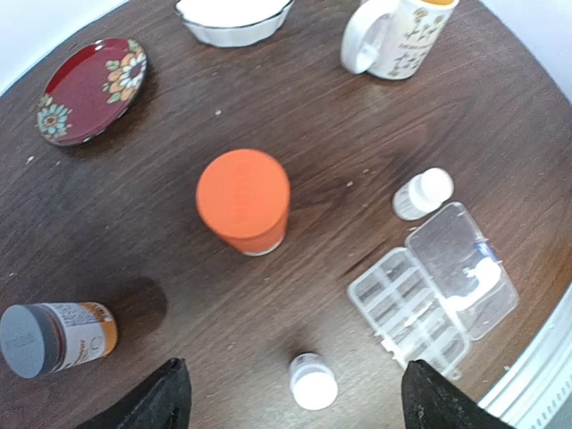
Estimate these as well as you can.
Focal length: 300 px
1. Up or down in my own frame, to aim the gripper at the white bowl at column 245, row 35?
Up
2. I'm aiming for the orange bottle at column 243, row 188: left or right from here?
Left
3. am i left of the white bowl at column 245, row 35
Nope
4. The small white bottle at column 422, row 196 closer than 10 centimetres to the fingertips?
Nope
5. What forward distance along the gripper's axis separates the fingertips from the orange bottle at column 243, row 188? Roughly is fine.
9 centimetres
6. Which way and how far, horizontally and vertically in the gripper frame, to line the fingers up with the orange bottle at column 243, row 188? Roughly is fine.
Left: 3 centimetres / up: 4 centimetres
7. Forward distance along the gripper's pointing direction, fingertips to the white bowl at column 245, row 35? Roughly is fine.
28 centimetres
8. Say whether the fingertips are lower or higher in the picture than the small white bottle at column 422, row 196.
Lower
